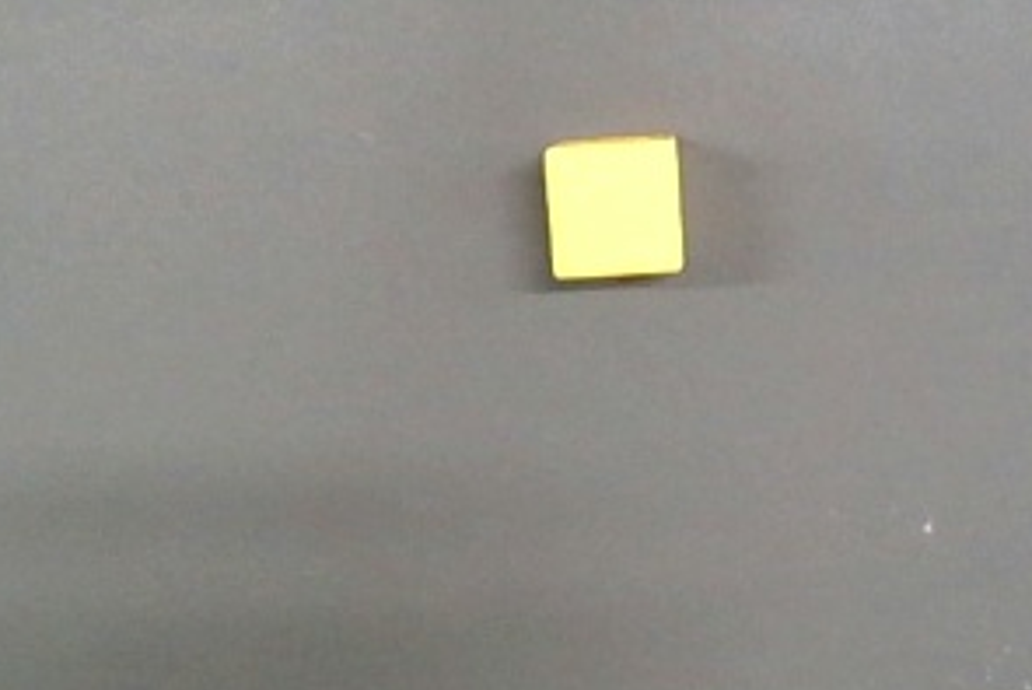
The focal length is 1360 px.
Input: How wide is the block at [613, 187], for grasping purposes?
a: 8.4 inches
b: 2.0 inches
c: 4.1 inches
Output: b: 2.0 inches
